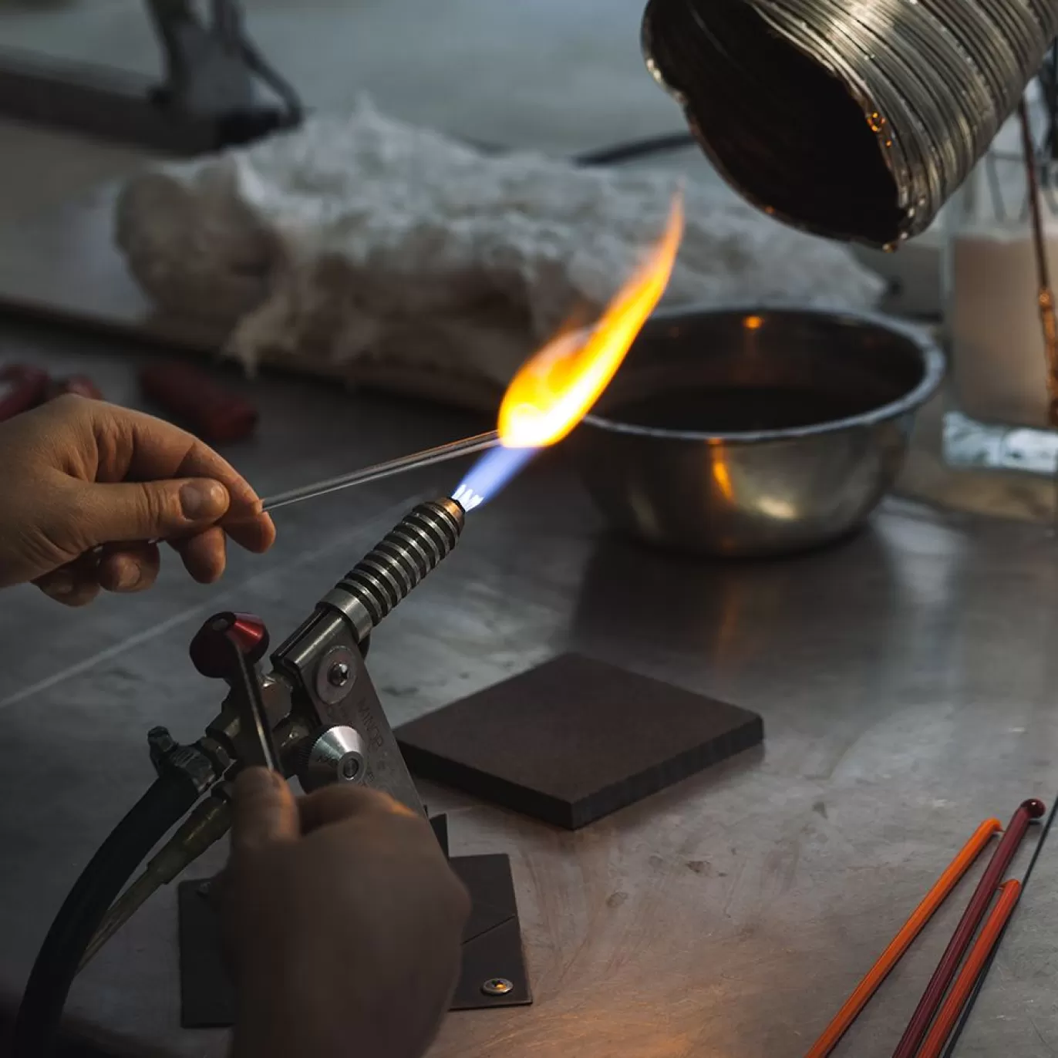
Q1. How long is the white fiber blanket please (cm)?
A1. Approximately 41.8 cm.

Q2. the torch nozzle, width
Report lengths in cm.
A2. roughly 1.8 cm

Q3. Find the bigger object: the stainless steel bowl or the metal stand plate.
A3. The stainless steel bowl is the larger one.

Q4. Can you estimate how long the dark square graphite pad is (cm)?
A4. 13.9 cm.

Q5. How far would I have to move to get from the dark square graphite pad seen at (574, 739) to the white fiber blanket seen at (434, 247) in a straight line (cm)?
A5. Straight line: 44.4 cm.

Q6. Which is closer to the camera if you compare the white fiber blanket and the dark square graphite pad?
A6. Going with the dark square graphite pad.

